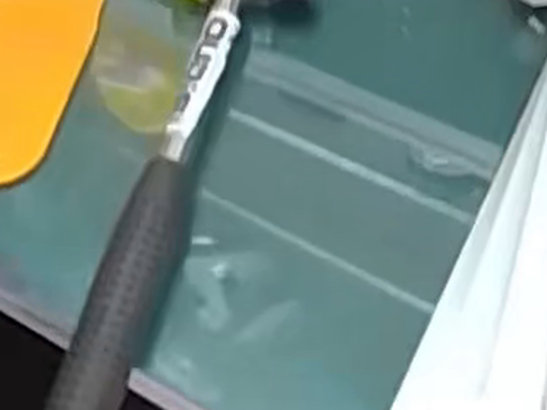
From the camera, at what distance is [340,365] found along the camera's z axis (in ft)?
2.823

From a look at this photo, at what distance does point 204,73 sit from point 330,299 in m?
0.476

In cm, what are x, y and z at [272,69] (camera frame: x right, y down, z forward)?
(-0.1, -12.0, 95.0)

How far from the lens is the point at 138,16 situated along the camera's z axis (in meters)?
1.028

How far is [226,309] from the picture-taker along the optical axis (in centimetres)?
85.7

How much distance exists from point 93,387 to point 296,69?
64.3 cm

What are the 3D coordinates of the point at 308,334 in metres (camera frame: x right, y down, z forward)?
(0.028, 0.103, 0.859)

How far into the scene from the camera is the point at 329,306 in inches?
33.40

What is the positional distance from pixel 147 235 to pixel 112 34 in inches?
27.30

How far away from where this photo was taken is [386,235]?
1.005 meters

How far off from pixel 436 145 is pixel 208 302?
26.5cm

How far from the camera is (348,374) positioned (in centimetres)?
86.2

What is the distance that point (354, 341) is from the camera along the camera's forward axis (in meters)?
0.857

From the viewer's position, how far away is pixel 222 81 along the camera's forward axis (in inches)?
15.48

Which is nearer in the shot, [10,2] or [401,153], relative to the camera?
[10,2]

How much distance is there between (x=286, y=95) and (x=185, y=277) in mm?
217

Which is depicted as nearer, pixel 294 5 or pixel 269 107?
pixel 294 5

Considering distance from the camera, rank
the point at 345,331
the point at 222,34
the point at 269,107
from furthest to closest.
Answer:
the point at 269,107 > the point at 345,331 > the point at 222,34

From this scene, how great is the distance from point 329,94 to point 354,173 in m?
0.096

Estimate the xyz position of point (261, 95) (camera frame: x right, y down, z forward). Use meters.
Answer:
(-0.011, -0.100, 0.976)

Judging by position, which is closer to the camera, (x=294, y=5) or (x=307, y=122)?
(x=294, y=5)

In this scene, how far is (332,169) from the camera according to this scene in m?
1.005

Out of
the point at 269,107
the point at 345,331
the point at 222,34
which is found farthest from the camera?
the point at 269,107
